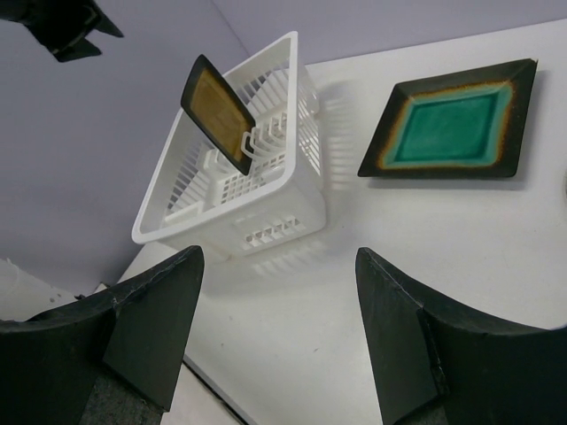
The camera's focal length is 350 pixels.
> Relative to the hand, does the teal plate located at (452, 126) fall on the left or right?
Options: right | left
right
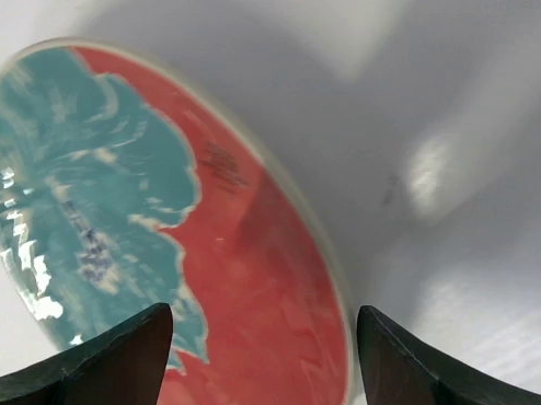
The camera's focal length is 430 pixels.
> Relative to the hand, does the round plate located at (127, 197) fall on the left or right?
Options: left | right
left
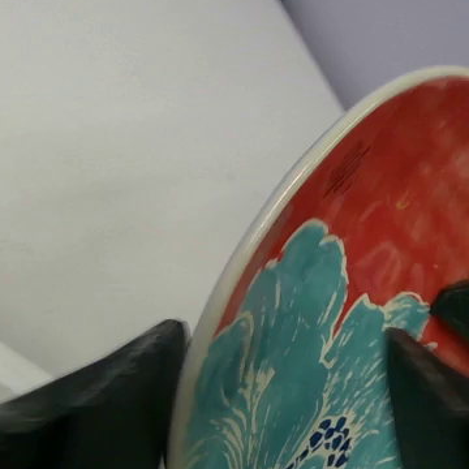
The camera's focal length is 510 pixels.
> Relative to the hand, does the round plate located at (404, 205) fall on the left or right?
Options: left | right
right
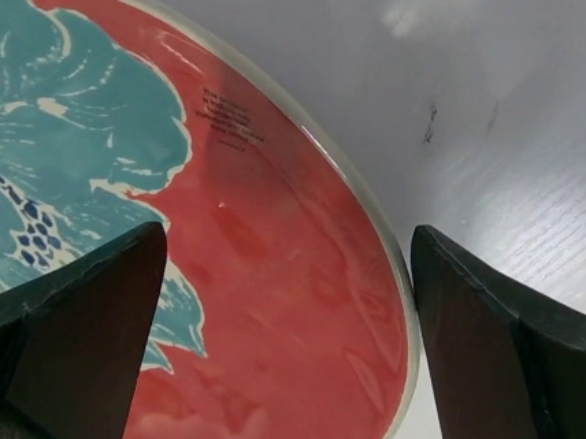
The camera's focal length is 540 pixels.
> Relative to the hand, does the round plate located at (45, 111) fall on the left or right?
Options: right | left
left
